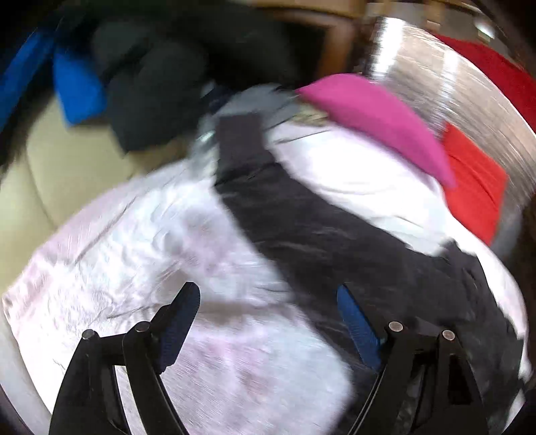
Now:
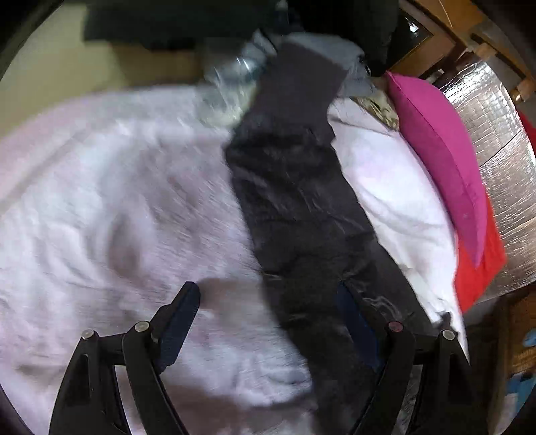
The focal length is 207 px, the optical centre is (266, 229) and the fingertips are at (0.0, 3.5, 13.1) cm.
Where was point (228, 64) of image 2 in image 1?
[197, 140]
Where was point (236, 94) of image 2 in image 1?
[208, 156]
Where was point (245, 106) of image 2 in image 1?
[216, 162]
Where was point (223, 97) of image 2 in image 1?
[202, 160]
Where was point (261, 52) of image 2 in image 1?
[211, 125]
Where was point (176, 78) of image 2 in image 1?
[171, 159]
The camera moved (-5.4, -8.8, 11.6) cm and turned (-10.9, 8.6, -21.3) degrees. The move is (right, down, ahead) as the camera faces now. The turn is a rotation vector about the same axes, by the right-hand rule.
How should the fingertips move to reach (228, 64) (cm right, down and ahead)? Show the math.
Same point in image 1: (197, 140)
Lens distortion: too large to triangulate
Estimated depth ≈ 18.2 cm
Right of the camera ≈ -4.5 cm
Down from the camera ≈ -19.5 cm
Offset = (right, down, depth) − fingertips = (-4.5, -19.5, 18.2) − (0.0, 3.5, 13.1) = (-4.5, -23.0, 5.1) cm
Between the fingers? no
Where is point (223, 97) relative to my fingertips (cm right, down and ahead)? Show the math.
Same point in image 1: (202, 160)
Lens distortion: too large to triangulate
Estimated depth ≈ 20.5 cm
Right of the camera ≈ -5.1 cm
Down from the camera ≈ -15.7 cm
Offset = (right, down, depth) − fingertips = (-5.1, -15.7, 20.5) − (0.0, 3.5, 13.1) = (-5.1, -19.2, 7.4) cm
Between the fingers? no
